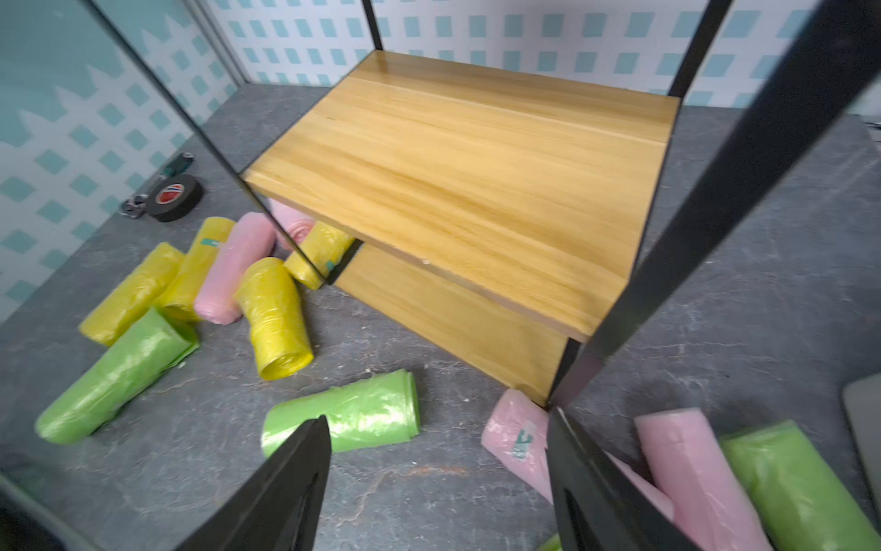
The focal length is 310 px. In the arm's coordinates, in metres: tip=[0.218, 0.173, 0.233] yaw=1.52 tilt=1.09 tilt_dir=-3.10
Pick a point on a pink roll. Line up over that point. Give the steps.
Pink roll: at (249, 244)
Spot straight below the gripper: (477, 482)
Gap right in the image: about -0.282 m
Gap up in the image: about 0.245 m
Image right, in the arm's axes = (cos(yaw), sin(yaw)) = (cos(1.52), sin(1.52)) = (0.051, 0.999)
Image up, in the arm's axes = (-sin(yaw), cos(yaw)) = (-0.999, 0.051)
Move = gap right * image right + gap up * image up = -0.282 * (0.051, 0.999) + 0.245 * (-0.999, 0.051) = (-0.259, -0.269) m
Target = tip + move = (0.218, 0.173) + (-0.259, -0.269) = (-0.041, -0.096) m
Length of the move = sqrt((-0.259)^2 + (-0.269)^2) = 0.373 m
Lined up before the move (within 0.02 m)? 0.373 >= 0.02, so no
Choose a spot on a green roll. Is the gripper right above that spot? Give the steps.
Green roll: at (157, 341)
Spot straight below the gripper: (477, 482)
Gap right in the image: about -0.351 m
Gap up in the image: about 0.121 m
Image right, in the arm's axes = (cos(yaw), sin(yaw)) = (cos(1.52), sin(1.52)) = (0.051, 0.999)
Image up, in the arm's axes = (-sin(yaw), cos(yaw)) = (-0.999, 0.051)
Move = gap right * image right + gap up * image up = -0.351 * (0.051, 0.999) + 0.121 * (-0.999, 0.051) = (-0.139, -0.344) m
Target = tip + move = (0.218, 0.173) + (-0.139, -0.344) = (0.079, -0.171) m
Length of the move = sqrt((-0.139)^2 + (-0.344)^2) = 0.371 m
Lined up (within 0.02 m)? 0.371 >= 0.02, so no
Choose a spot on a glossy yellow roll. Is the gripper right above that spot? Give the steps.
Glossy yellow roll: at (175, 301)
Spot straight below the gripper: (477, 482)
Gap right in the image: about -0.347 m
Gap up in the image: about 0.166 m
Image right, in the arm's axes = (cos(yaw), sin(yaw)) = (cos(1.52), sin(1.52)) = (0.051, 0.999)
Image up, in the arm's axes = (-sin(yaw), cos(yaw)) = (-0.999, 0.051)
Move = gap right * image right + gap up * image up = -0.347 * (0.051, 0.999) + 0.166 * (-0.999, 0.051) = (-0.184, -0.338) m
Target = tip + move = (0.218, 0.173) + (-0.184, -0.338) = (0.034, -0.165) m
Length of the move = sqrt((-0.184)^2 + (-0.338)^2) = 0.385 m
Lined up (within 0.02 m)? 0.385 >= 0.02, so no
